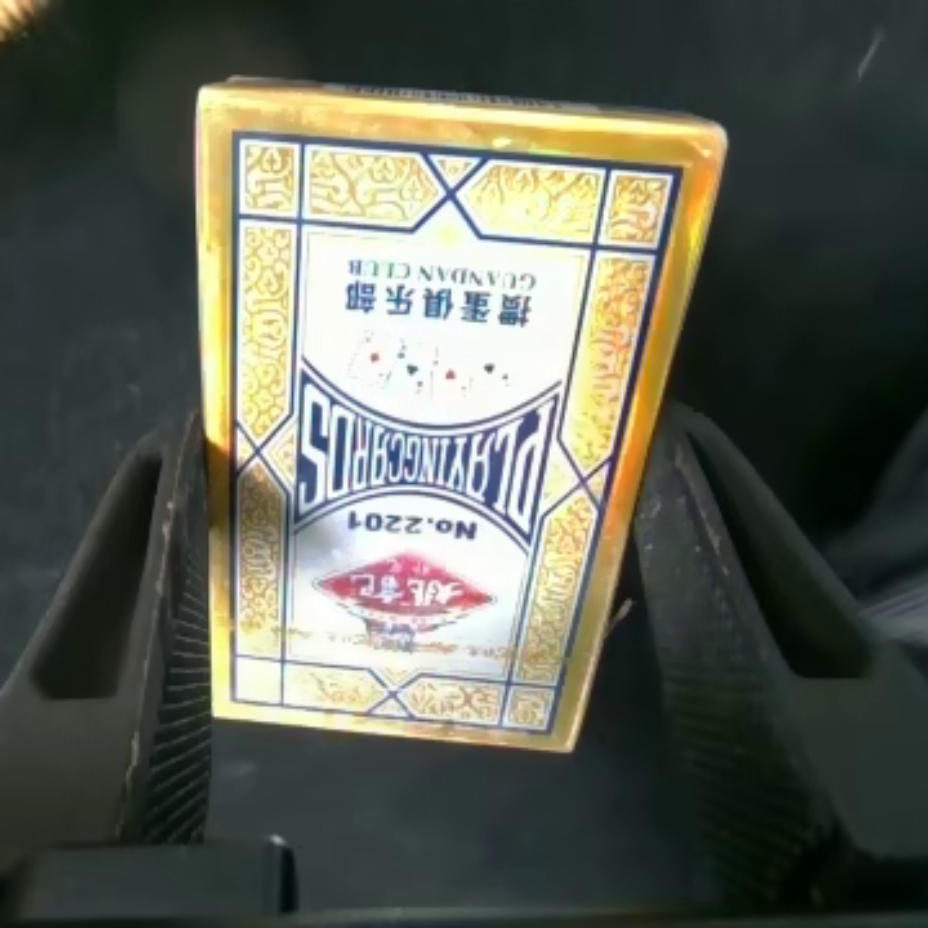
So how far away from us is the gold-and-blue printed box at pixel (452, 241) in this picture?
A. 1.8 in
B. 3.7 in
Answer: B
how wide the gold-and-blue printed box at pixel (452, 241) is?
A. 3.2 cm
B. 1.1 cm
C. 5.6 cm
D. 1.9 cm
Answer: C
